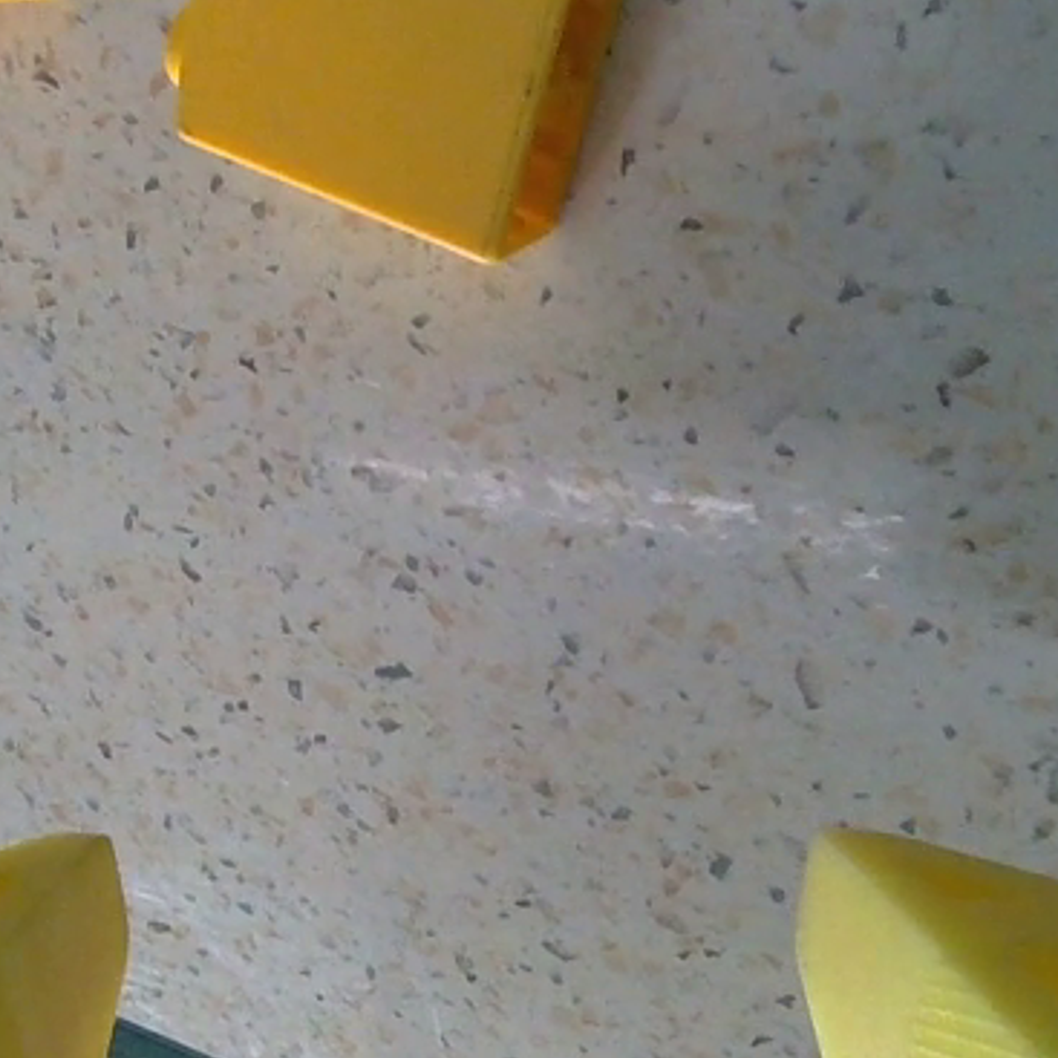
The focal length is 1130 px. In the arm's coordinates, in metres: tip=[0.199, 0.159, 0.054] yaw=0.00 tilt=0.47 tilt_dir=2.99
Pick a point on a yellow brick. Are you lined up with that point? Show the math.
Yellow brick: pixel (384, 27)
Spot straight below the gripper: (638, 626)
Offset right in the image ≈ -0.022 m
Offset up in the image ≈ 0.066 m
Image right, in the arm's axes = (cos(yaw), sin(yaw)) = (cos(0.00), sin(0.00)) = (1.000, 0.000)
Image up, in the arm's axes = (-sin(yaw), cos(yaw)) = (0.000, 1.000)
Move = offset right × image right + offset up × image up = -0.022 × (1.000, 0.000) + 0.066 × (0.000, 1.000) = (-0.022, 0.066) m
Goal = tip + move = (0.199, 0.159) + (-0.022, 0.066) = (0.177, 0.225) m
Length of the move = √((-0.022)² + 0.066²) = 0.070 m
Lined up (within 0.02 m)? 0.070 ≥ 0.02, so no
